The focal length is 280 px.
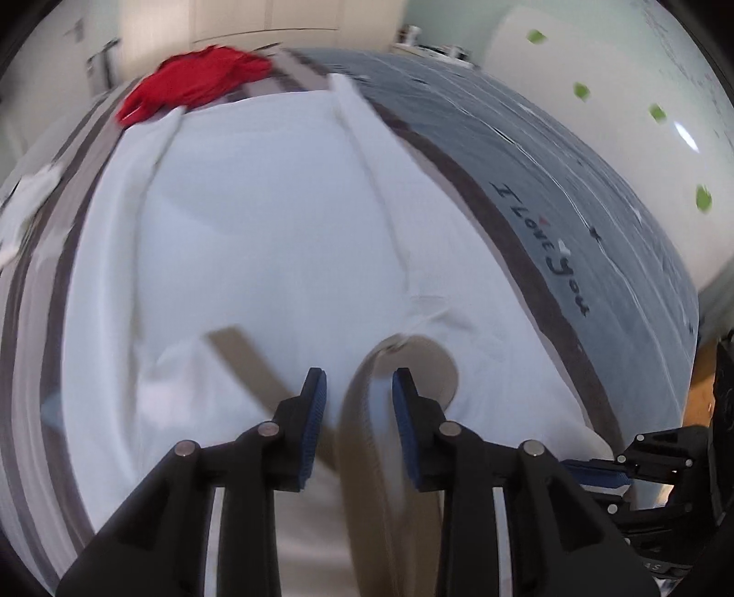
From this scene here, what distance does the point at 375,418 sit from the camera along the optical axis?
11.9 cm

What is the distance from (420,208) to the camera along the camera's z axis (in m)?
0.218

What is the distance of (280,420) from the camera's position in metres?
0.082

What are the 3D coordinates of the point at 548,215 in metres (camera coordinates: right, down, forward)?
(0.229, -0.104, 0.281)

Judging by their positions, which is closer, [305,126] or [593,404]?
[593,404]

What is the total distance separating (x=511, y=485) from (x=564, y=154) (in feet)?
2.546

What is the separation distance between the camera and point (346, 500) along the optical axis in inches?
3.95

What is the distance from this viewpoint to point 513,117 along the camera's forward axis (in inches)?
22.05

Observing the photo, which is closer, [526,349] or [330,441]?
[330,441]

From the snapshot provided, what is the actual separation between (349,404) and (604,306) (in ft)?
0.964

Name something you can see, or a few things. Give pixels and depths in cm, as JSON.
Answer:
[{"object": "raised tan collar", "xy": [367, 436], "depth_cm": 11.3}]

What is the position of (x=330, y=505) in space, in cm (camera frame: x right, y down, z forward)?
(-1.4, 9.1, 10.1)

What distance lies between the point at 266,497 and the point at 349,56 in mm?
951

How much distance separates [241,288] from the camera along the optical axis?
6.14 inches

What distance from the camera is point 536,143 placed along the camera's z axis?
1.519 feet

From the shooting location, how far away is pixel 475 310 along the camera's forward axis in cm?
17.5

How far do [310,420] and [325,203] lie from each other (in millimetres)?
166

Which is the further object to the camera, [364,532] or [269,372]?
[269,372]
